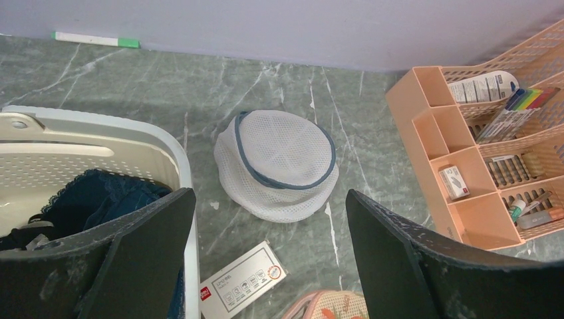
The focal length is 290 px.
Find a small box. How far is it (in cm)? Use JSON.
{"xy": [453, 181], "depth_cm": 49.8}
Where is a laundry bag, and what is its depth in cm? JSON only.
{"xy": [275, 149], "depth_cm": 43.7}
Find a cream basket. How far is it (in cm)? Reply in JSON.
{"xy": [59, 142], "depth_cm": 25.2}
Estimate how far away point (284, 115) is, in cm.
47.5
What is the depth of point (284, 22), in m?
0.465
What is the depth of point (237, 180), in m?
0.398
